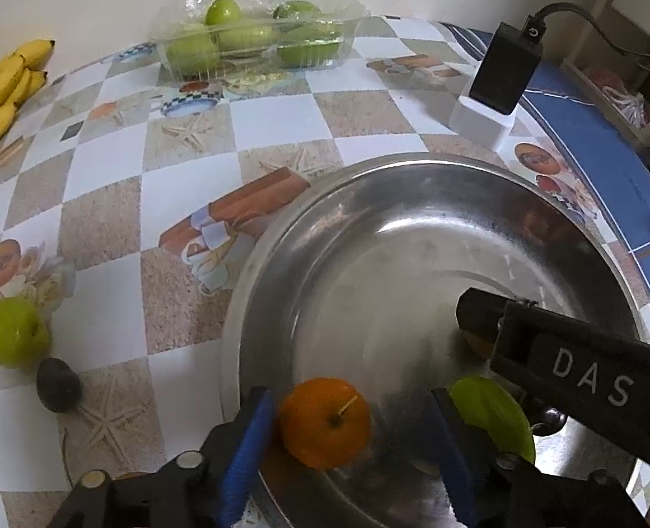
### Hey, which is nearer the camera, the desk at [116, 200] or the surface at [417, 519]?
That's the surface at [417, 519].

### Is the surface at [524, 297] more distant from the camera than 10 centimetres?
Yes

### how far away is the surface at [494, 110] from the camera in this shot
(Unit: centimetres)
23.1 centimetres.

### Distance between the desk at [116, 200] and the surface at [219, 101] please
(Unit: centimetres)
Around 11.5 centimetres, point to point.

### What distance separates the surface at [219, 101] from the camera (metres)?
Estimated at 0.247 metres.

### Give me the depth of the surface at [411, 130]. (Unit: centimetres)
It's about 24.7 centimetres away.

